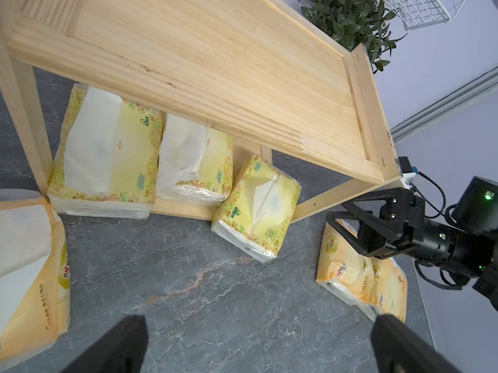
### Is the lemon-yellow tissue pack located at (x=253, y=217) less than 30 cm away from the gripper tips or not?
yes

